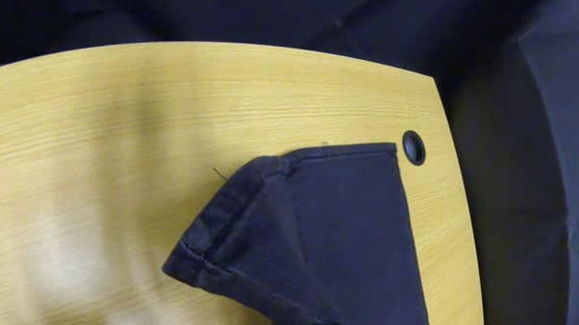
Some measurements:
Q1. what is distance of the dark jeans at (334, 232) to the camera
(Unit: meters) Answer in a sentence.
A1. The camera is separated from the dark jeans at (334, 232) by 0.30m.

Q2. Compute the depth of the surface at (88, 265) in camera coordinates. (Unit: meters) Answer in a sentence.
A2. Seen from the camera, the surface at (88, 265) lies at a depth of 0.17m.

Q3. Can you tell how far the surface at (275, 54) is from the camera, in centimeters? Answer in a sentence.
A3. The z-distance from the camera to the surface at (275, 54) is 32cm.

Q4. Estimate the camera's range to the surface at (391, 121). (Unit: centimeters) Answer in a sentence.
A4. From the viewpoint of this photo, the surface at (391, 121) is 41cm away.

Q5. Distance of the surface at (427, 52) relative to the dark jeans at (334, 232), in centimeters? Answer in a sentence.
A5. As the crow flies, the dark jeans at (334, 232) to the surface at (427, 52) is 46cm.

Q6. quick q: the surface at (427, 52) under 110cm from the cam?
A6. yes

